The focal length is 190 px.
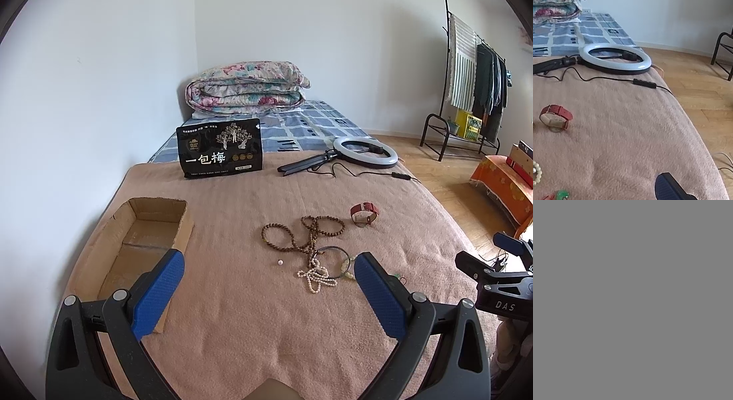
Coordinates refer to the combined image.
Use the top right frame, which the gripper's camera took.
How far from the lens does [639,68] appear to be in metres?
0.602

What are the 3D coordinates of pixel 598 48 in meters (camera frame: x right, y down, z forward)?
(-0.127, -0.201, 0.721)

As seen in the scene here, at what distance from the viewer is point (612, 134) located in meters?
0.373

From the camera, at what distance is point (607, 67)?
56.7cm

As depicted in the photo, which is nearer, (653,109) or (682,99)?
(653,109)

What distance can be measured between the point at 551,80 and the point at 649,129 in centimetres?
29.7

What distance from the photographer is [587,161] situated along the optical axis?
0.308m

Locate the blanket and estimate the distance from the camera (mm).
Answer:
[609, 129], 383 mm

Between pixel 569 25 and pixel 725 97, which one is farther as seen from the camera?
pixel 725 97

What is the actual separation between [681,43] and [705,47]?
332 mm

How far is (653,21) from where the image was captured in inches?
68.84

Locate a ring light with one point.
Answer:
[615, 60]

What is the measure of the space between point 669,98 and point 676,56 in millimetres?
1404

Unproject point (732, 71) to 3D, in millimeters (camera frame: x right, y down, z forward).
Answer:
(943, -273, 1617)

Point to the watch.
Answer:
(556, 118)

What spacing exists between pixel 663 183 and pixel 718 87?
1547 mm

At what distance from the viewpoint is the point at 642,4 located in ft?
5.332

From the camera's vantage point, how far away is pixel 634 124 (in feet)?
1.339

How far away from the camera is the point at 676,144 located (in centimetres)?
38.6

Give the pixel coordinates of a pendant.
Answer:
[561, 197]

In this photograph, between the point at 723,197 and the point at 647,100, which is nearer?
the point at 723,197
